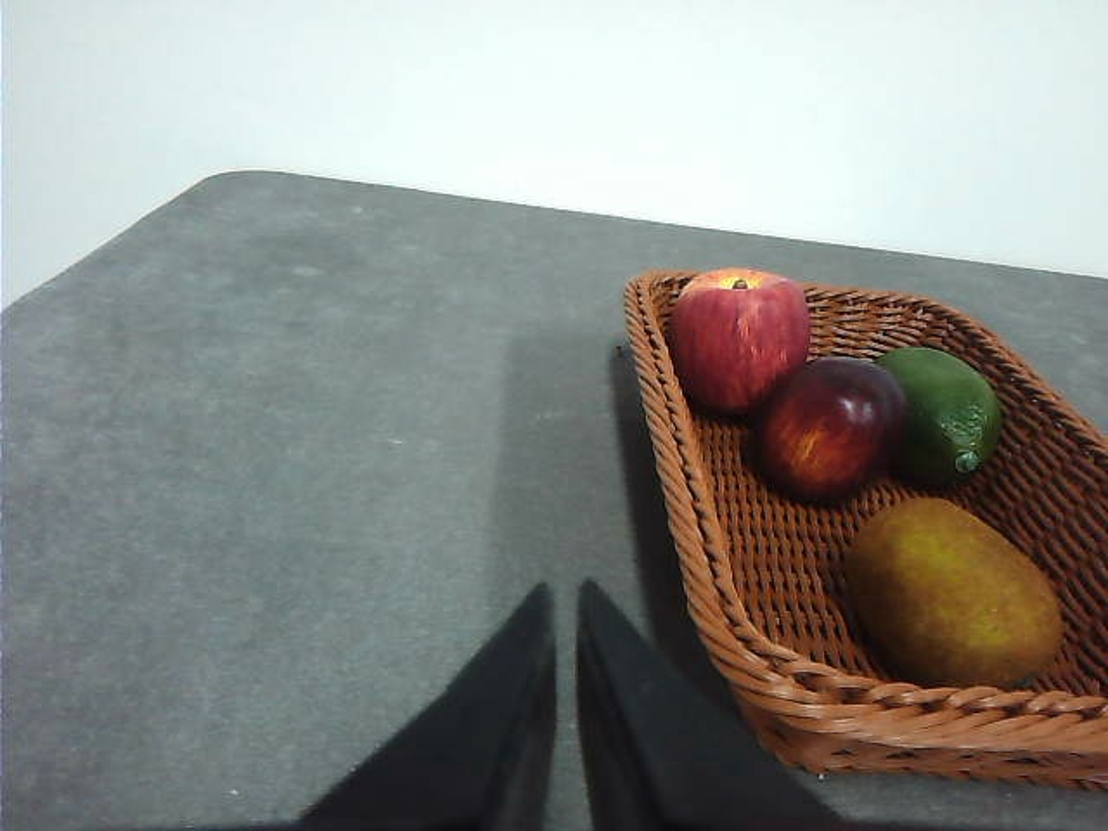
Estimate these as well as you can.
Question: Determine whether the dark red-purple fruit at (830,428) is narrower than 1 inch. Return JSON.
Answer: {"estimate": false}

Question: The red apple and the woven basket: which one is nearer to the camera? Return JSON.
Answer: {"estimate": "woven basket"}

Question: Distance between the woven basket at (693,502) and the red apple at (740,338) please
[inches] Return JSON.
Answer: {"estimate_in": 5.3}

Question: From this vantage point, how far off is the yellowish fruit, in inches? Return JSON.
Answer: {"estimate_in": 9.8}

